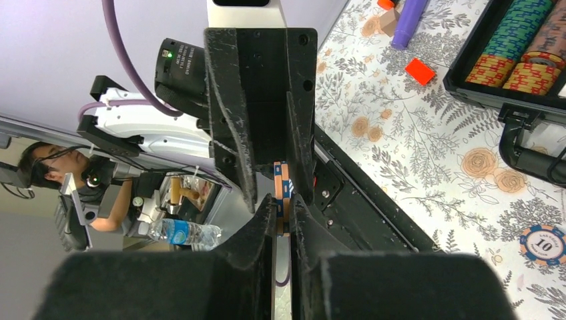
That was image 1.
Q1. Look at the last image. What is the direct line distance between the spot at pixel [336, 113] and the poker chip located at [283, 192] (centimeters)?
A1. 48.7

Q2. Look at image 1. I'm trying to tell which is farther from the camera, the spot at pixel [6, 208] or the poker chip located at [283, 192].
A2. spot at pixel [6, 208]

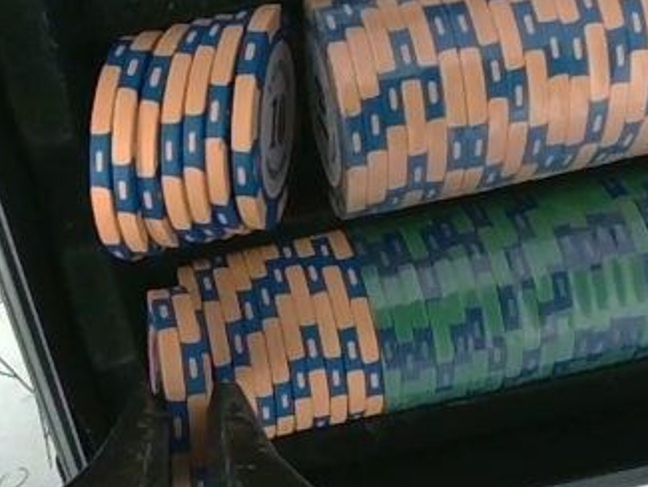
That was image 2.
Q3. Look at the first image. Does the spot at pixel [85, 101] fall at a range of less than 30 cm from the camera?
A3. No.

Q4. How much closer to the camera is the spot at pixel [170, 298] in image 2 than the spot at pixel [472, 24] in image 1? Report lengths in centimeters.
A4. 26.1

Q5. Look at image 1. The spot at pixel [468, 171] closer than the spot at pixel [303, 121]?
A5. No.

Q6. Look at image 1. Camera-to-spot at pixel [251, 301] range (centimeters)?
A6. 5.2

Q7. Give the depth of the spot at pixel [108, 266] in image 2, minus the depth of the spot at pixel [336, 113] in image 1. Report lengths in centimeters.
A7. -45.4

